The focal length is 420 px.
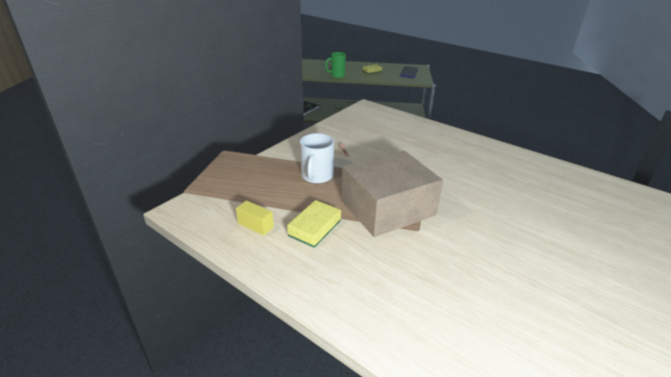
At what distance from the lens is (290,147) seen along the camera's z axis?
3.725 ft

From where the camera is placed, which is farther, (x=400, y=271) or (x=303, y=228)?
(x=303, y=228)

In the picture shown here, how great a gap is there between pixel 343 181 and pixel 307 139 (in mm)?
170

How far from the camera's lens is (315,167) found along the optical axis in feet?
3.189

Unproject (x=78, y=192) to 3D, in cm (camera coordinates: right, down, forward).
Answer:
(-149.6, 2.1, 243.5)

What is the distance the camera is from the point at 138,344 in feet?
5.300

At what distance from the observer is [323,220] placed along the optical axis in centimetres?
83.3

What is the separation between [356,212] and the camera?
87.9cm

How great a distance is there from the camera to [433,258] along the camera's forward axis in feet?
2.594

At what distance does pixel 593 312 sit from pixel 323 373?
1.070 m

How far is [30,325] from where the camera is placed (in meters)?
1.680

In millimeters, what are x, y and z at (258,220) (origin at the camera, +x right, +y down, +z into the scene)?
(-150, 62, 819)

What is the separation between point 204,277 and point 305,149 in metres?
0.833

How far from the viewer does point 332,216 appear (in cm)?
84.4

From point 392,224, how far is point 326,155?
0.234 metres

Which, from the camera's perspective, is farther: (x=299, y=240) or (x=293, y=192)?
(x=293, y=192)

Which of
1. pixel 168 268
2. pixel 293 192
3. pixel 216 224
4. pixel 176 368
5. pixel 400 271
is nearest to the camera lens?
pixel 400 271
